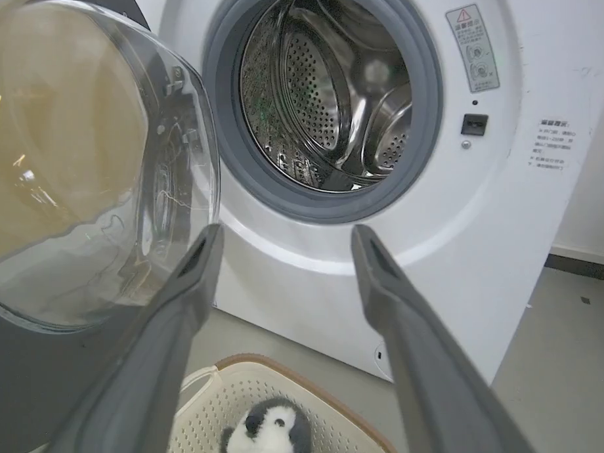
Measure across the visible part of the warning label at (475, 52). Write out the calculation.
Physical size ≈ 8.0 cm
Edge pixels: (461, 7), (488, 89)
Size in pixels = √((488 - 461)² + (89 - 7)²) = 86 px
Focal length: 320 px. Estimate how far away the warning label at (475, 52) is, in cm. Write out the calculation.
Distance from the camera = focal length × physical size / size in pixels = 320 × 8.0 / 86 = 29.8 cm
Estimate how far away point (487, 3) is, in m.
0.281
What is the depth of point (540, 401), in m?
0.539
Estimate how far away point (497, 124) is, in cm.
31.9
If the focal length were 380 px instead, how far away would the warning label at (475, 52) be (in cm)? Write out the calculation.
Distance from the camera = focal length × physical size / size in pixels = 380 × 8.0 / 86 = 35.3 cm
